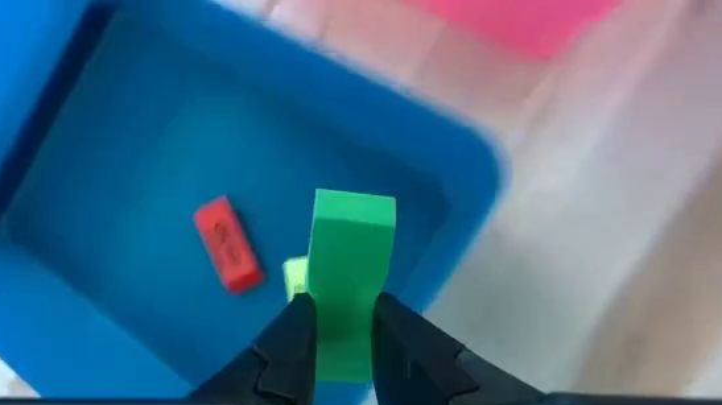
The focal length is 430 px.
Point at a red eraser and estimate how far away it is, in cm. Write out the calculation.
Location: (229, 247)
Endpoints: (209, 201), (247, 289)
Size in pixels = √((247 − 209)² + (289 − 201)²) = 96 px
True size ≈ 5.2 cm
Distance from the camera = focal length × true size / size in pixels = 430 × 5.2 / 96 = 23.3 cm
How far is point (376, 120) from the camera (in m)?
0.194
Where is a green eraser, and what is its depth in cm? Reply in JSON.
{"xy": [351, 244], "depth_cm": 9.8}
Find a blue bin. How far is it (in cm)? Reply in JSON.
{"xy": [82, 198], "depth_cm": 26.3}
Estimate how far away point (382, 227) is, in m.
0.097
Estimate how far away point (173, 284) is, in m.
0.245
